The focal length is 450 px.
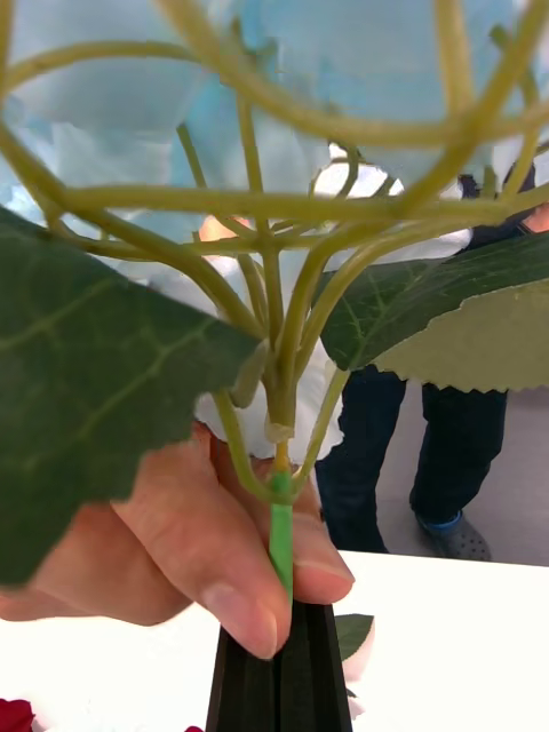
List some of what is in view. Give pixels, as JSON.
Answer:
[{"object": "blue flower", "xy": [287, 70]}]

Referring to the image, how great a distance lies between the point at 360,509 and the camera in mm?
838

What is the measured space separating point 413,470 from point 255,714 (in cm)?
144.5

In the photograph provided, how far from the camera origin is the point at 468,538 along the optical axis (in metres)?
1.171

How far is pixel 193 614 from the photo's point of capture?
0.470 meters

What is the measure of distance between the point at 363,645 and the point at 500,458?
3.925ft

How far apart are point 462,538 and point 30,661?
3.434 feet

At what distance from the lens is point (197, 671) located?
42.6cm

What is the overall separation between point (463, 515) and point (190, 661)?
39.93 inches

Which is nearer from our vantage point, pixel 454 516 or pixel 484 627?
pixel 484 627

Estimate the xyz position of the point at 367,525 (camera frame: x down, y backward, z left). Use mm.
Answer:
(308, -874, -193)

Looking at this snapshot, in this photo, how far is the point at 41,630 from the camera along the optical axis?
0.484 meters

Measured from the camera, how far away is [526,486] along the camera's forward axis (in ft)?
4.364

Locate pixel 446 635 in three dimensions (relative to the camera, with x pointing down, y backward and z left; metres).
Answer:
(0.249, -0.413, -0.165)

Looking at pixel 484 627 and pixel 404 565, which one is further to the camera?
pixel 404 565

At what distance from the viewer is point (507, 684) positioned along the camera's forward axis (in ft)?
1.239

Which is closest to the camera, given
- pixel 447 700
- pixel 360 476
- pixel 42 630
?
pixel 447 700

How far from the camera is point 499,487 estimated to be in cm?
133.9
